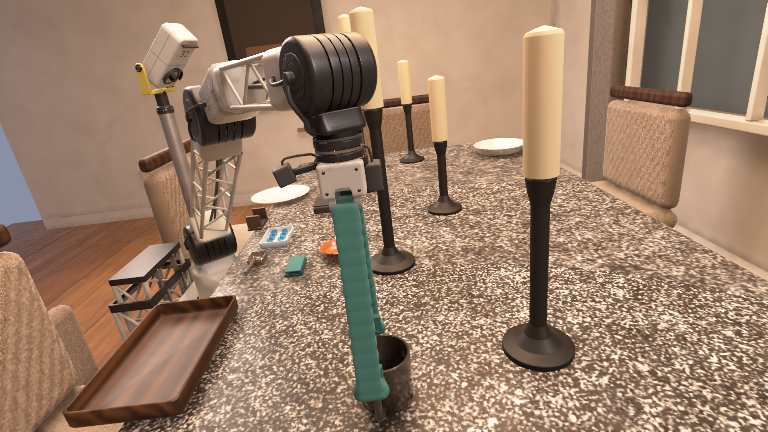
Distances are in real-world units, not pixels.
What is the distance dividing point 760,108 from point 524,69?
186.5 centimetres

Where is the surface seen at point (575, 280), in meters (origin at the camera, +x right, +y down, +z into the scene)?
(0.441, 0.149, 0.955)

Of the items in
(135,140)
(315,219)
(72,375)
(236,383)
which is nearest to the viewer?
(236,383)

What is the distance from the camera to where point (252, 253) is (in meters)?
1.275

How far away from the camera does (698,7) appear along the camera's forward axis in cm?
204.4

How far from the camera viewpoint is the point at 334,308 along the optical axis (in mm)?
962

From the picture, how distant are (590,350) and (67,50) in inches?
194.35

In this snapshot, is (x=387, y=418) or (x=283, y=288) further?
(x=283, y=288)

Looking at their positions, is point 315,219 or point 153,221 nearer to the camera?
point 315,219

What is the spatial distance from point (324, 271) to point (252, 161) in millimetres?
3477

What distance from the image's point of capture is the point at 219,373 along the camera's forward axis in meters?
0.796

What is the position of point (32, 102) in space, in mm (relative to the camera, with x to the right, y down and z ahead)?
(-3432, -1108, 4049)

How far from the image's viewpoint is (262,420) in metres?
0.676

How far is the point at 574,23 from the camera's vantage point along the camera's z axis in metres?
3.581

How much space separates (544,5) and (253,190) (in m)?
3.407

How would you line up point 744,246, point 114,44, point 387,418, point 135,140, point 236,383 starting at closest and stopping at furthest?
1. point 387,418
2. point 236,383
3. point 744,246
4. point 114,44
5. point 135,140

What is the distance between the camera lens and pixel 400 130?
2.958 metres

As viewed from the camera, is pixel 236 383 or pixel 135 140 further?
pixel 135 140

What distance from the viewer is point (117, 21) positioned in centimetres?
382.6

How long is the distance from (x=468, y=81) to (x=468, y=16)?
1.917 ft

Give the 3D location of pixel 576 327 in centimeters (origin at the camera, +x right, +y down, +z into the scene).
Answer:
(37.2, 21.5, 80.1)

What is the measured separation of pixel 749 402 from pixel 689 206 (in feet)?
7.553

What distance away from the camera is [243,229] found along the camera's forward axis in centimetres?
225.8
